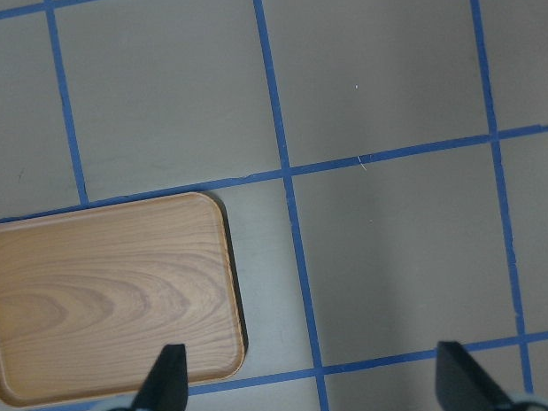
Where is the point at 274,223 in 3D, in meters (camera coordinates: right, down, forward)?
(0.001, 0.021, 0.485)

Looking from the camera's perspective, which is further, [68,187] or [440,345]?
[68,187]

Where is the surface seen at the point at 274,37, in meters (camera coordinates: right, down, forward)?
(0.001, -0.195, 0.477)

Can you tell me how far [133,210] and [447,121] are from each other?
1.254ft

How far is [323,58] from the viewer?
18.74 inches

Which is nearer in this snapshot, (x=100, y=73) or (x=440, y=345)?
(x=440, y=345)

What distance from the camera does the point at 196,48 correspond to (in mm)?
481

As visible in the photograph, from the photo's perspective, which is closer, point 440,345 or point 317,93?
point 440,345

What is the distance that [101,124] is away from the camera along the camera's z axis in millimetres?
488

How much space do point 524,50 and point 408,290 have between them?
30.7cm

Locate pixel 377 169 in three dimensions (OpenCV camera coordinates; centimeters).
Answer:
(12.1, -4.2, 47.9)

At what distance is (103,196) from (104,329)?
0.16 metres

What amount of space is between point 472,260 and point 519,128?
0.16m

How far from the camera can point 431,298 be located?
48.3 centimetres

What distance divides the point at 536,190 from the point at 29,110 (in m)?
0.60

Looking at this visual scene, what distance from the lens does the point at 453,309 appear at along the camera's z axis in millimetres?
482

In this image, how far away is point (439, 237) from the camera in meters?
0.48

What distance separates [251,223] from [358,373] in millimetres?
219

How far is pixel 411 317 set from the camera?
48.4 centimetres

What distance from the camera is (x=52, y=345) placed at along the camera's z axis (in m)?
0.50

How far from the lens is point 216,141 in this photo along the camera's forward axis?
48.4cm
